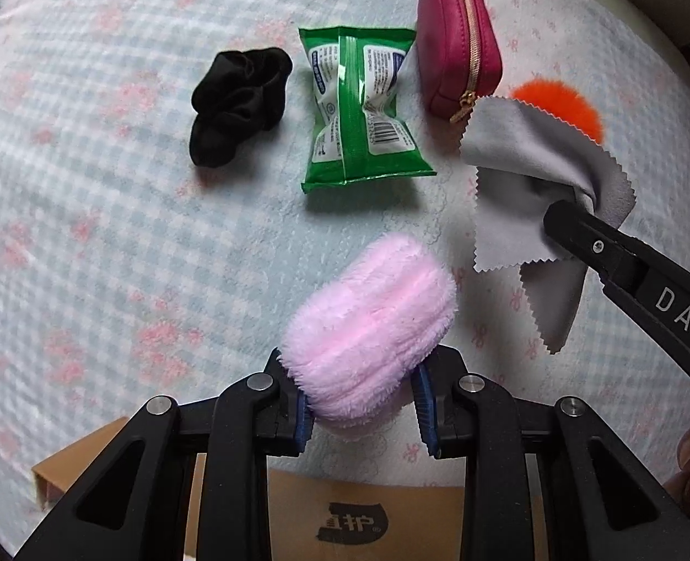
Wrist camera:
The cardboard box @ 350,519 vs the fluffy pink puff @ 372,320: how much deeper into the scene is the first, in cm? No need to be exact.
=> 7
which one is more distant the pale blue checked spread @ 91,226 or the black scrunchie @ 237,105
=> pale blue checked spread
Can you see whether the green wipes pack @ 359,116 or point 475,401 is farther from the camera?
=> green wipes pack @ 359,116
